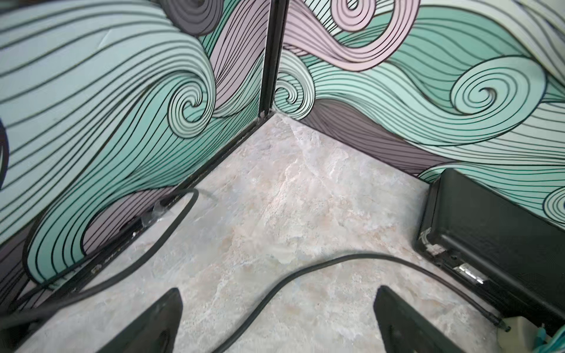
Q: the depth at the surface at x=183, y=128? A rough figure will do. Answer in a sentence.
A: The surface at x=183, y=128 is at a depth of 14 inches.
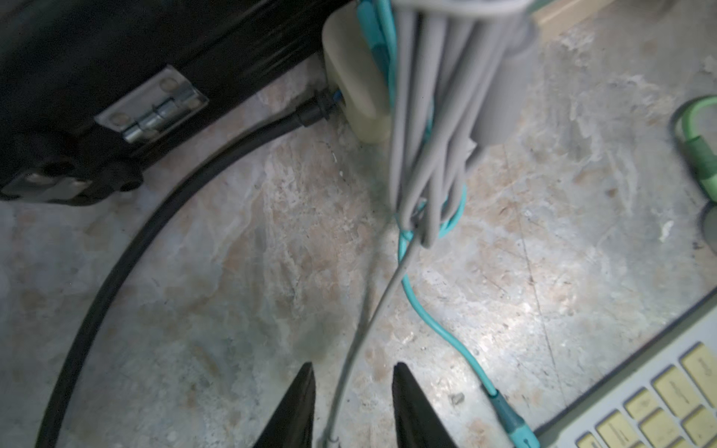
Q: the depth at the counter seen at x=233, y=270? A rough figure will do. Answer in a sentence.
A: The counter seen at x=233, y=270 is at a depth of 5 inches.
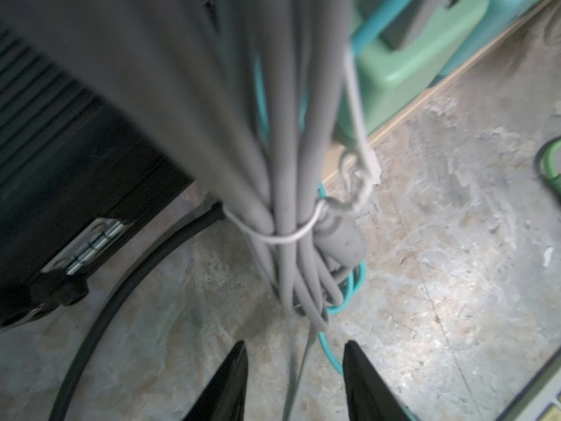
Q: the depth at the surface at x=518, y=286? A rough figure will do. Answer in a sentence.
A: The surface at x=518, y=286 is at a depth of 5 inches.
